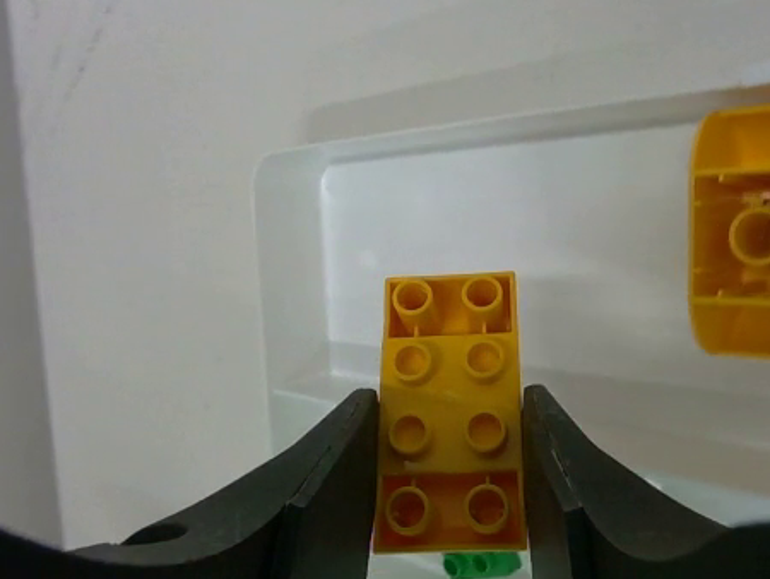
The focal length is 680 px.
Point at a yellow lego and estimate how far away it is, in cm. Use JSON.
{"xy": [450, 376], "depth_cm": 14.8}
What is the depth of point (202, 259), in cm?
38.0
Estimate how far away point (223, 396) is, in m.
0.38
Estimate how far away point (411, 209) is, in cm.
27.2
